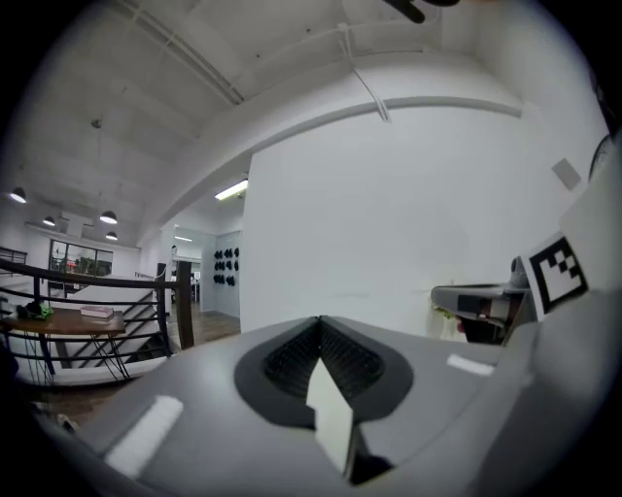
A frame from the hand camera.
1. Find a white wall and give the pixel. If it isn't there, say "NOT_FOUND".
column 409, row 215
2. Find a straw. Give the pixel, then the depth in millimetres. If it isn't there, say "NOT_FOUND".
NOT_FOUND
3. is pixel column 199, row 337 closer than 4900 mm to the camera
Yes.
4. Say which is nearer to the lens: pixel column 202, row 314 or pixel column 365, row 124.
Pixel column 365, row 124, I think.
